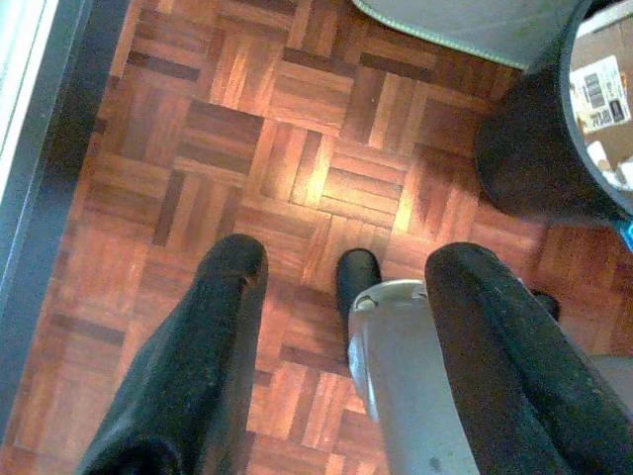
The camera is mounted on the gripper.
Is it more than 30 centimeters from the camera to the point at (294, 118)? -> Yes.
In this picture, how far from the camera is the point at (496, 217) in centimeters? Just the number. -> 64.7
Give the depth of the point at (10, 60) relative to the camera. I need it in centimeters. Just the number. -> 53.3
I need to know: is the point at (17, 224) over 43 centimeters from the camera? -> Yes.
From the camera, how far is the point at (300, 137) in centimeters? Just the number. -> 64.7
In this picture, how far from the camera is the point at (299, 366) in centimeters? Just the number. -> 64.0
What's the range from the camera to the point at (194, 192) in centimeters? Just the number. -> 64.4
